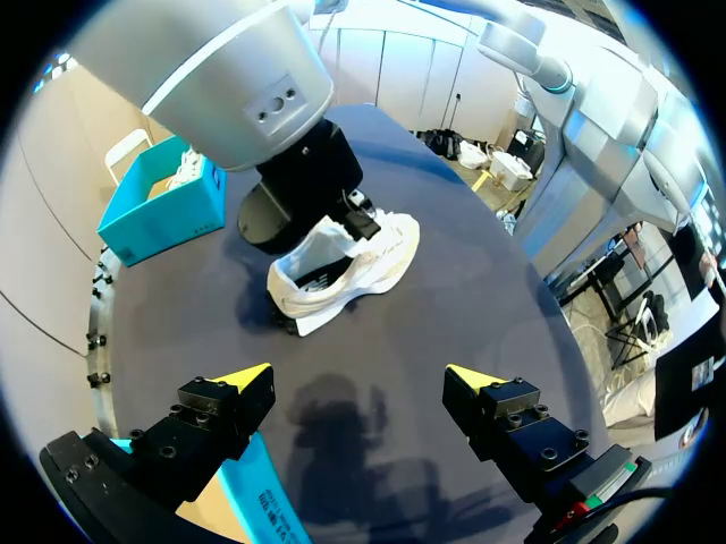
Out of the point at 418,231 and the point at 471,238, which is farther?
the point at 471,238

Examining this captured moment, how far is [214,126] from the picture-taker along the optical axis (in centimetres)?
8.0

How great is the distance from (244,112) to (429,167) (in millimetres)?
655

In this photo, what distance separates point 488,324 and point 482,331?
0.067 feet

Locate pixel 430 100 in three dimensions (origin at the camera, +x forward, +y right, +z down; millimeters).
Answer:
(1850, 701, -1782)

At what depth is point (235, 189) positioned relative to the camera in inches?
20.65

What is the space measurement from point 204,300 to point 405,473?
0.432 m

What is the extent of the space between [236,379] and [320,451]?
0.266 m

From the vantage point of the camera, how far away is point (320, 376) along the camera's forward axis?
32.2 centimetres

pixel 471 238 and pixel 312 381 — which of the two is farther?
pixel 471 238

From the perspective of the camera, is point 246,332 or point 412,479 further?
point 246,332

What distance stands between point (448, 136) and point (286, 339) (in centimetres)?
256.1

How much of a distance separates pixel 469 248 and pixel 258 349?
1.470 ft

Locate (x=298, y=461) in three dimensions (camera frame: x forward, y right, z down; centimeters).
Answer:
(25.2, -8.5, 25.5)

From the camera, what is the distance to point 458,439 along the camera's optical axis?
0.918ft

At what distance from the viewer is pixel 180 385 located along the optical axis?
0.920 feet

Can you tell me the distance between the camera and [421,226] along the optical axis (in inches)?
19.48

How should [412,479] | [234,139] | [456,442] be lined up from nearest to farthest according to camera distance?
[234,139], [412,479], [456,442]

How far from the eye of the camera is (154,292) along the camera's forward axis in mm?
358

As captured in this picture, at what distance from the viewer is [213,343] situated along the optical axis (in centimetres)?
32.8

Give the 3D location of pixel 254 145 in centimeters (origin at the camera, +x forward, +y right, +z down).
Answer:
(10.1, -5.4, -6.8)

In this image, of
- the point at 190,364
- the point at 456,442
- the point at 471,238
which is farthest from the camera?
the point at 471,238

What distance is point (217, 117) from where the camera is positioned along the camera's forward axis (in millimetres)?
76
